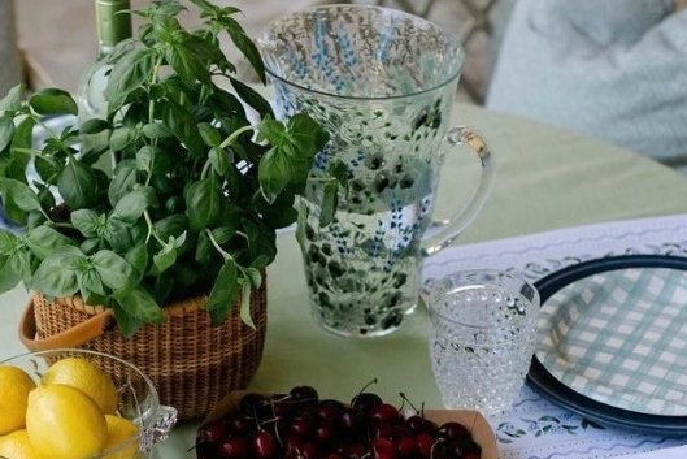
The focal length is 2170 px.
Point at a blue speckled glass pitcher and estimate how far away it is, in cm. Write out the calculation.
Location: (370, 154)
Opposite edges: (362, 5), (381, 333)
Apparent size = √((381 − 362)² + (333 − 5)²) = 329 px
True size ≈ 28.1 cm
Depth = focal length × true size ÷ apparent size = 2170 × 28.1 ÷ 329 = 185.3 cm
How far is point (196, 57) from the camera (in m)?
1.65
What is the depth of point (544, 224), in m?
2.07
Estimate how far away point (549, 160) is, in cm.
217.7
